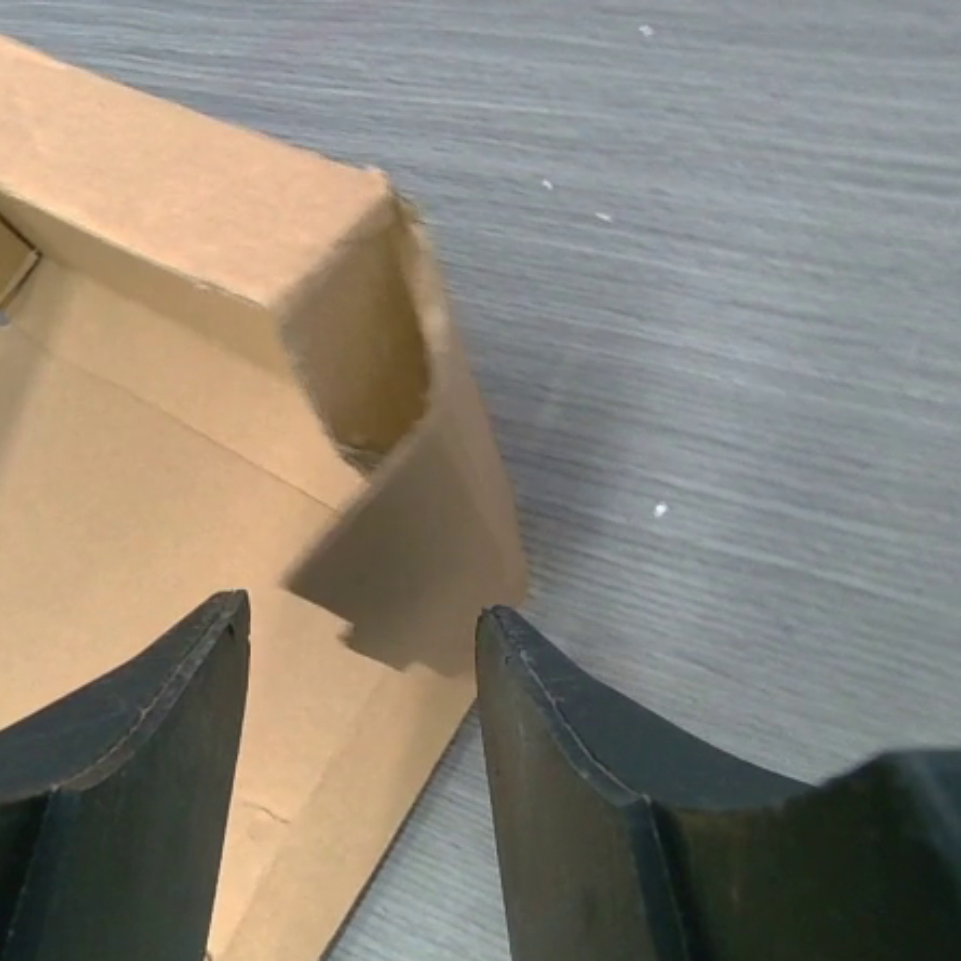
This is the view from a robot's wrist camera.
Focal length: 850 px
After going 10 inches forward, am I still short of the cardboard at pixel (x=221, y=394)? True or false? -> false
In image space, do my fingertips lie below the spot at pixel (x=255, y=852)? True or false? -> false
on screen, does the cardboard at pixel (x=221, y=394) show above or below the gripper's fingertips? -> above
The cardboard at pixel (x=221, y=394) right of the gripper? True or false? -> false
